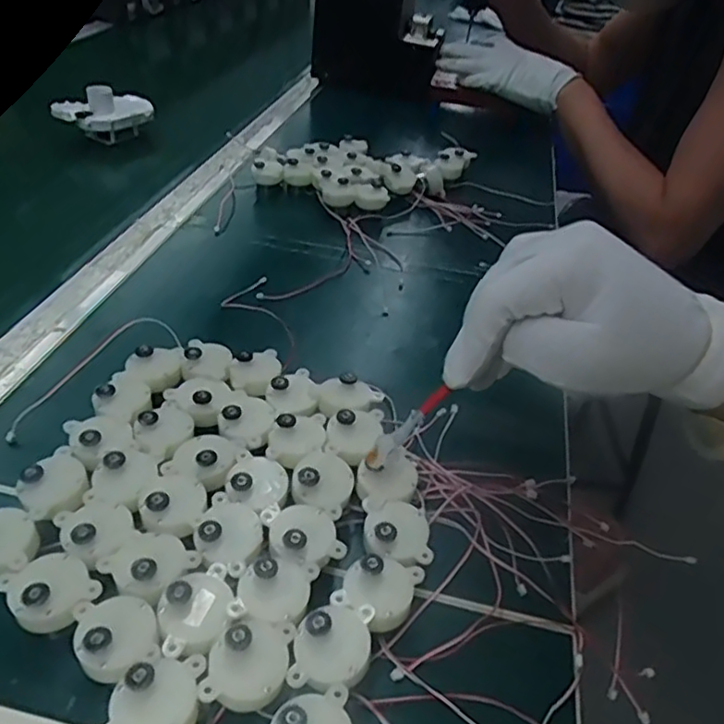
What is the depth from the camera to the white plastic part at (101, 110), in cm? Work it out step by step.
Edges: (51, 103), (138, 131)
True size parallel to the image plane ≈ 10.4 cm
Apparent size = √((138 − 51)² + (131 − 103)²) = 91 px
Focal length ≈ 630 px
Distance from the camera = focal length × true size ÷ apparent size = 630 × 10.4 ÷ 91 = 72.0 cm
